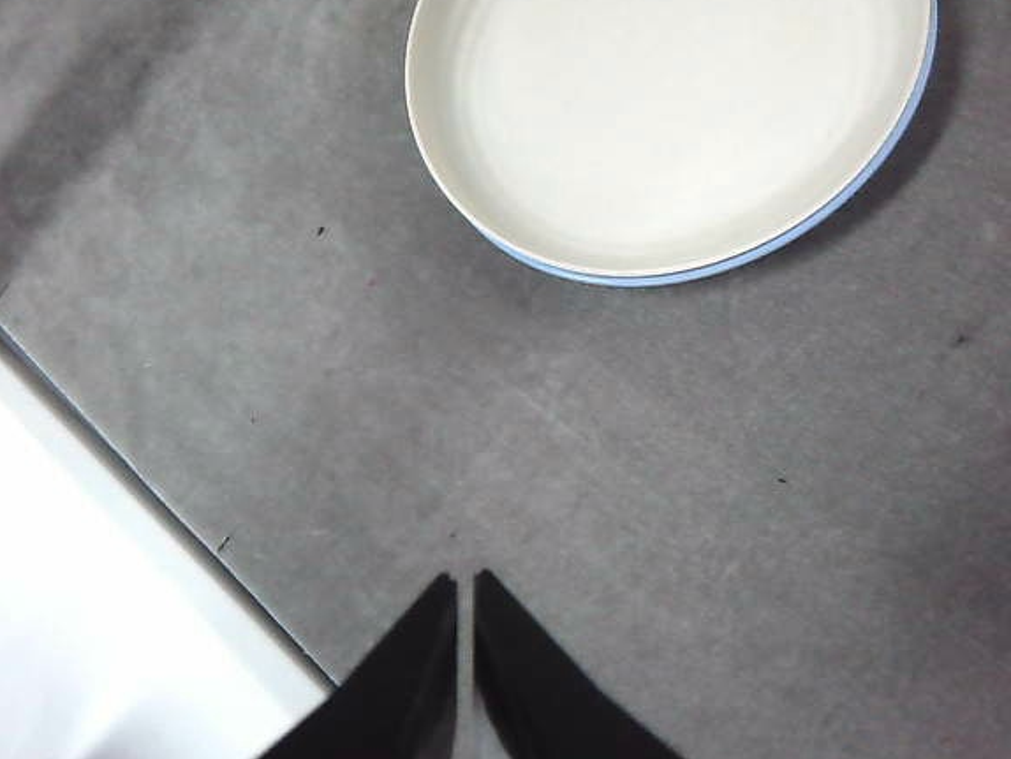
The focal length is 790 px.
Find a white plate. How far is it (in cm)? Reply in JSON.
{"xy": [629, 136], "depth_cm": 33.7}
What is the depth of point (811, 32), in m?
0.316
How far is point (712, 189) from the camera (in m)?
0.318
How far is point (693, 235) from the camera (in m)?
0.314
